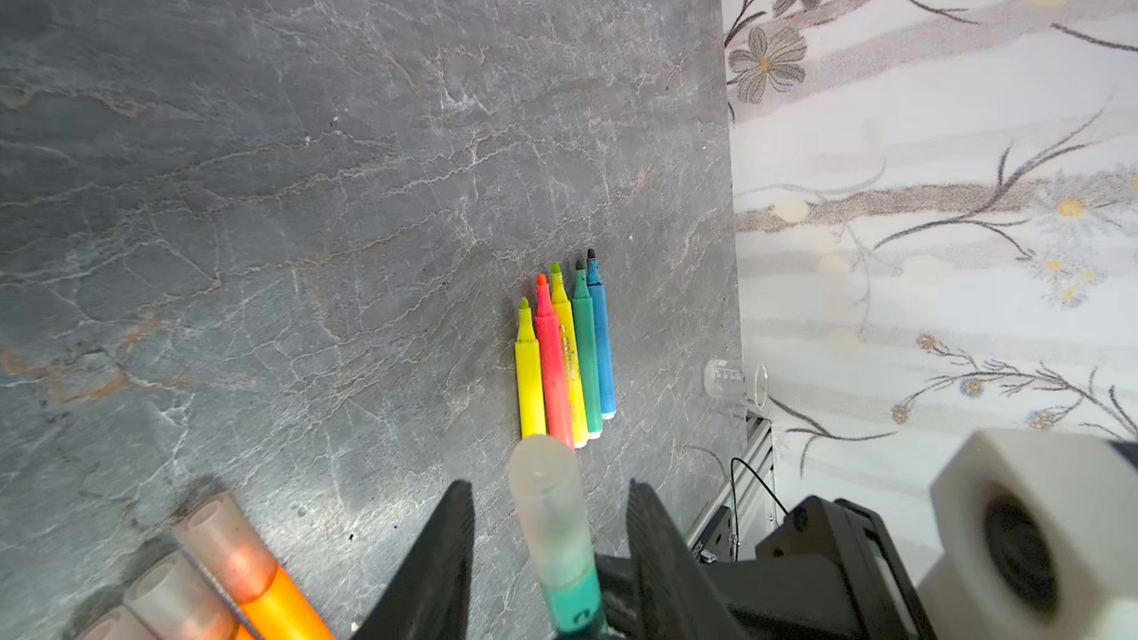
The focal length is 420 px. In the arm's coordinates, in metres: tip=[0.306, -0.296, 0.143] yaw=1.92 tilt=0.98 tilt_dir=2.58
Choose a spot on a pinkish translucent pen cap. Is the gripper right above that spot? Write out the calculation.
Pinkish translucent pen cap: pixel (218, 535)
Going straight down, the gripper lands at: (533, 497)
Error right in the picture ≈ -0.033 m
Error up in the picture ≈ -0.034 m
Picture right, in the arm's axes = (cos(yaw), sin(yaw)) = (cos(1.92), sin(1.92)) = (-0.342, 0.940)
Picture up, in the arm's axes = (-sin(yaw), cos(yaw)) = (-0.940, -0.342)
Move = error right × picture right + error up × picture up = -0.033 × (-0.342, 0.940) + (-0.034) × (-0.940, -0.342) = (0.043, -0.019) m
Target = tip + move = (0.306, -0.296) + (0.043, -0.019) = (0.349, -0.315) m
Distance to move = √(0.043² + (-0.019)²) = 0.047 m
Lined up (within 0.02 m)? 0.047 ≥ 0.02, so no
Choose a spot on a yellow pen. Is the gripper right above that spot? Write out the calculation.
Yellow pen: pixel (562, 306)
Going straight down, the gripper lands at: (533, 497)
Error right in the picture ≈ 0.147 m
Error up in the picture ≈ 0.036 m
Picture right, in the arm's axes = (cos(yaw), sin(yaw)) = (cos(1.92), sin(1.92)) = (-0.342, 0.940)
Picture up, in the arm's axes = (-sin(yaw), cos(yaw)) = (-0.940, -0.342)
Move = error right × picture right + error up × picture up = 0.147 × (-0.342, 0.940) + 0.036 × (-0.940, -0.342) = (-0.084, 0.126) m
Target = tip + move = (0.306, -0.296) + (-0.084, 0.126) = (0.222, -0.170) m
Distance to move = √((-0.084)² + 0.126²) = 0.151 m
Lined up (within 0.02 m)? 0.151 ≥ 0.02, so no
